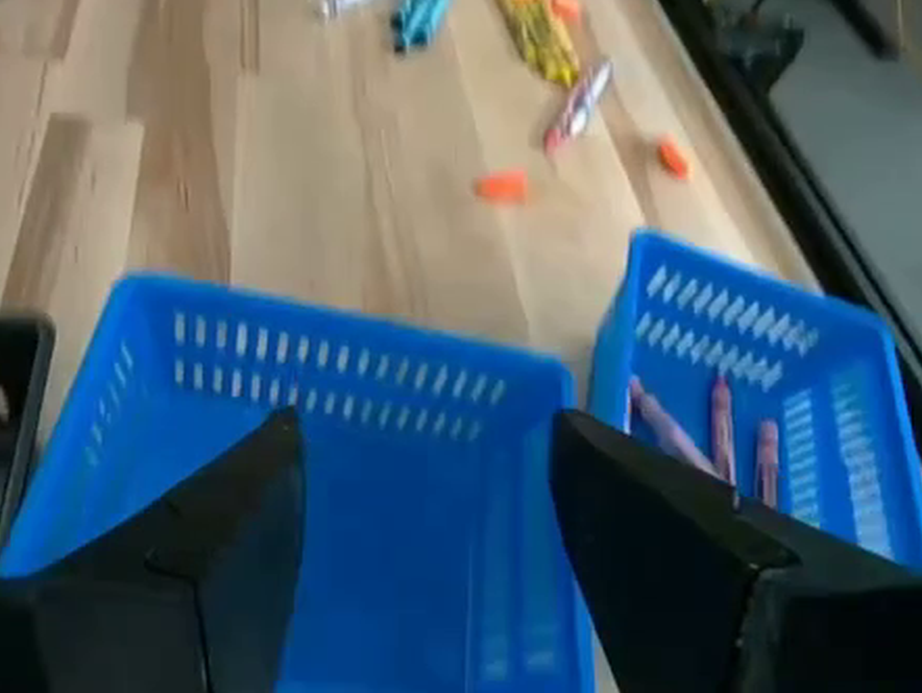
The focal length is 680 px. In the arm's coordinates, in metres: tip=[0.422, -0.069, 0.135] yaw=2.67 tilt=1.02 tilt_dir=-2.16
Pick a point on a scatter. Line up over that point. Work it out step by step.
Scatter: at (543, 38)
Going straight down, the gripper lands at: (320, 632)
Gap right in the picture ≈ 0.125 m
Gap up in the picture ≈ 0.365 m
Picture right, in the arm's axes = (cos(yaw), sin(yaw)) = (cos(2.67), sin(2.67)) = (-0.891, 0.454)
Picture up, in the arm's axes = (-sin(yaw), cos(yaw)) = (-0.454, -0.891)
Move = gap right * picture right + gap up * picture up = 0.125 * (-0.891, 0.454) + 0.365 * (-0.454, -0.891) = (-0.277, -0.268) m
Target = tip + move = (0.422, -0.069) + (-0.277, -0.268) = (0.145, -0.337) m
Distance to move = sqrt((-0.277)^2 + (-0.268)^2) = 0.385 m
Lined up to begin with (within 0.02 m)? 0.385 >= 0.02, so no
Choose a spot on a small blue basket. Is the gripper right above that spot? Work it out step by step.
Small blue basket: at (779, 397)
Going straight down, the gripper lands at: (320, 632)
Gap right in the picture ≈ 0.202 m
Gap up in the picture ≈ 0.105 m
Picture right, in the arm's axes = (cos(yaw), sin(yaw)) = (cos(2.67), sin(2.67)) = (-0.891, 0.454)
Picture up, in the arm's axes = (-sin(yaw), cos(yaw)) = (-0.454, -0.891)
Move = gap right * picture right + gap up * picture up = 0.202 * (-0.891, 0.454) + 0.105 * (-0.454, -0.891) = (-0.228, -0.002) m
Target = tip + move = (0.422, -0.069) + (-0.228, -0.002) = (0.194, -0.071) m
Distance to move = sqrt((-0.228)^2 + (-0.002)^2) = 0.228 m
Lined up (within 0.02 m)? 0.228 >= 0.02, so no
